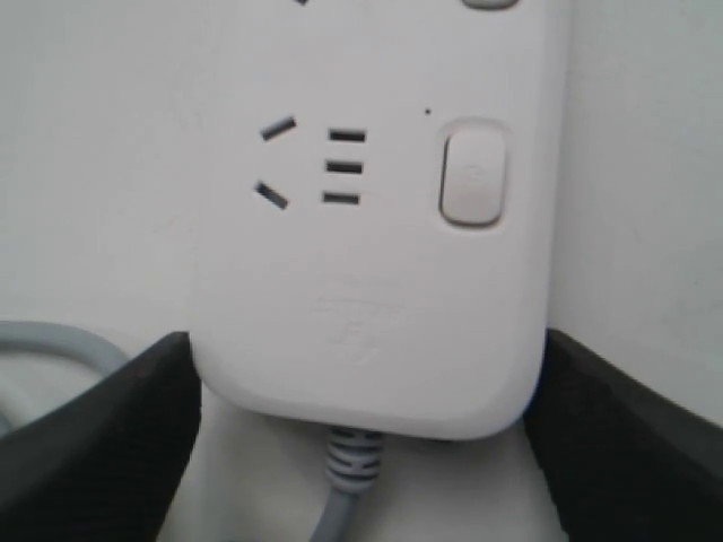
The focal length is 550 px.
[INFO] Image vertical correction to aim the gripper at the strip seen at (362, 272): up
